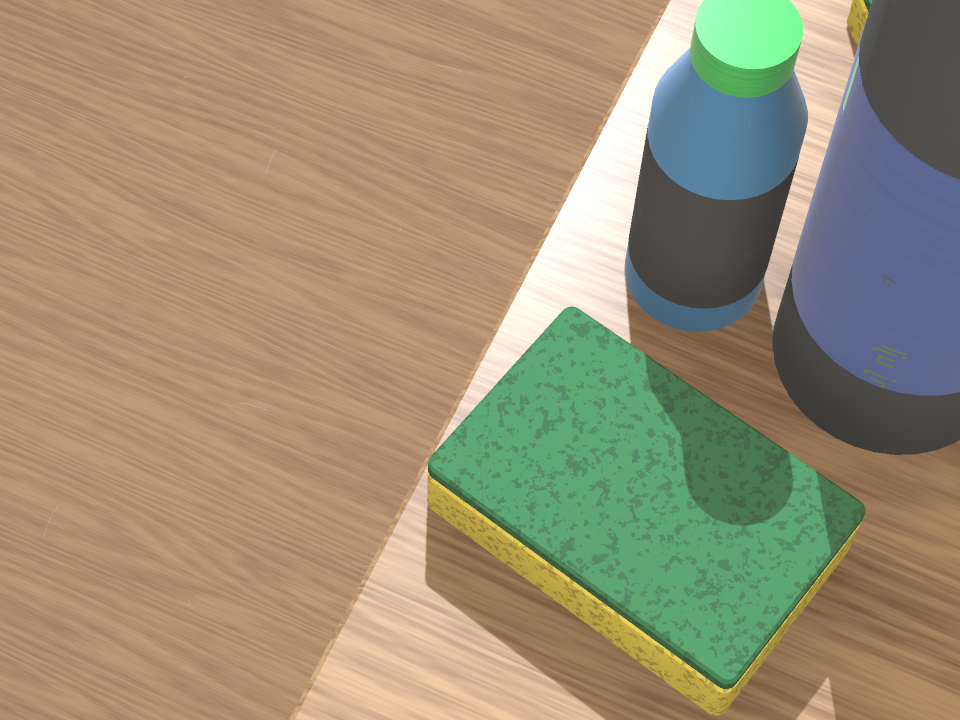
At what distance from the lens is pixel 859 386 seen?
0.63 m

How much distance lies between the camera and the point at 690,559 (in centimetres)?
61.0

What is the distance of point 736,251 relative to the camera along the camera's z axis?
2.099 feet

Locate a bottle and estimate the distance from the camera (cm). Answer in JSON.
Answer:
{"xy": [717, 166], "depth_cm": 60.1}

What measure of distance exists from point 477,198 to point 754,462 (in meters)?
1.19

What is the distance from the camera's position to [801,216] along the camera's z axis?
2.311 ft

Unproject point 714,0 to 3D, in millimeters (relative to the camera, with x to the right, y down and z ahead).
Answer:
(65, -100, 582)

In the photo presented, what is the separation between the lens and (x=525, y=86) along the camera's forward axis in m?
1.86

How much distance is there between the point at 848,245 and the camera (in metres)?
0.59

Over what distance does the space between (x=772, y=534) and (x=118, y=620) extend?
1.07 metres

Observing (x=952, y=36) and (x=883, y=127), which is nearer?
(x=952, y=36)

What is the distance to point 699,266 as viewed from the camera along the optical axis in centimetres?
64.6

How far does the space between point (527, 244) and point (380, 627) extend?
1.17 meters

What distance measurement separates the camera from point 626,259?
685 mm

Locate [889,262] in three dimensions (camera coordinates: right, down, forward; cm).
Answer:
(11.3, -2.7, 57.5)

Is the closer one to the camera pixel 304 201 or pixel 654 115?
pixel 654 115

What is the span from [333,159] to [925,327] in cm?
126.2

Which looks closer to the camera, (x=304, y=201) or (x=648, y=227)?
(x=648, y=227)
